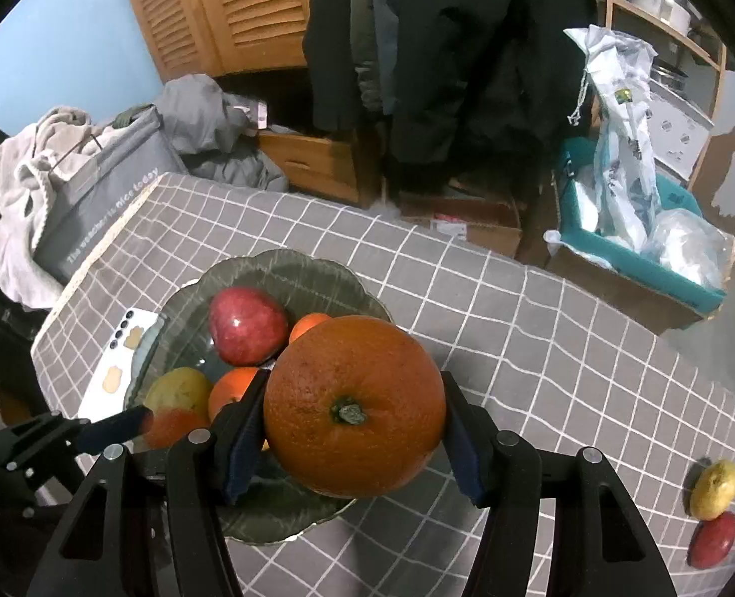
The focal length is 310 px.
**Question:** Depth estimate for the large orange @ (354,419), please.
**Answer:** approximately 3.0 inches

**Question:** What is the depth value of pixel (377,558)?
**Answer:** approximately 6.0 inches

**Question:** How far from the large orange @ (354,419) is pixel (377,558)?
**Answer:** approximately 6.3 inches

